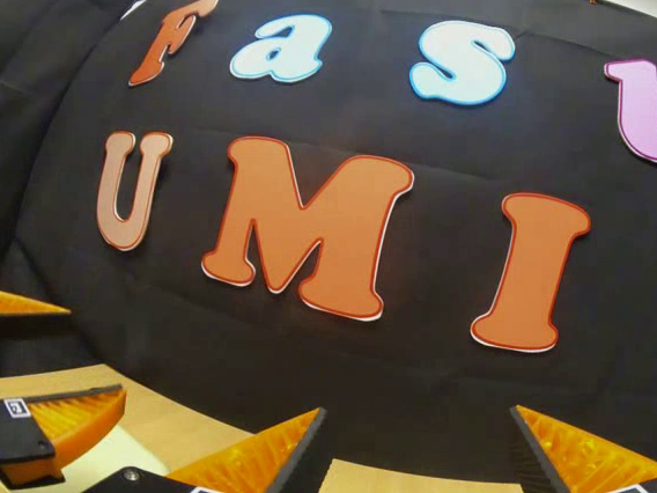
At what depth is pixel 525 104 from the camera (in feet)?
1.865

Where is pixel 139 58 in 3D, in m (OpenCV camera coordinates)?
(-0.613, -0.617, 0.878)

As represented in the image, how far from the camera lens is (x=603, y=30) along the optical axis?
0.531 metres

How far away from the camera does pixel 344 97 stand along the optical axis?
664 millimetres

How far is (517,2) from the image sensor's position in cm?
59.2

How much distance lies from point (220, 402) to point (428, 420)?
42.6 centimetres

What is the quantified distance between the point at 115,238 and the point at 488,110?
0.854 metres

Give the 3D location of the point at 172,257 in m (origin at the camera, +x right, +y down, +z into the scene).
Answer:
(-0.329, 0.025, 0.732)

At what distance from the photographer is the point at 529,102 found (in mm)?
567

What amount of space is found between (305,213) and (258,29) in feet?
1.838

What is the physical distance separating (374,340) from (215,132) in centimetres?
56.6

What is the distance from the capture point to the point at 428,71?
0.625 m

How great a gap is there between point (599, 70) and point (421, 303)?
65.9 cm

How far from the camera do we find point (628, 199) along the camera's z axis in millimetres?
506

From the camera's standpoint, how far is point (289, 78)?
0.707 metres

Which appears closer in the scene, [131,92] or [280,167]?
[280,167]

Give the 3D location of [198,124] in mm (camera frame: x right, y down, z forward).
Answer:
(-300, -296, 748)

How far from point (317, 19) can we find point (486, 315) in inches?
31.71

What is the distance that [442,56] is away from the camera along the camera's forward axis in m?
0.621

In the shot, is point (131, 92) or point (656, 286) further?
point (131, 92)
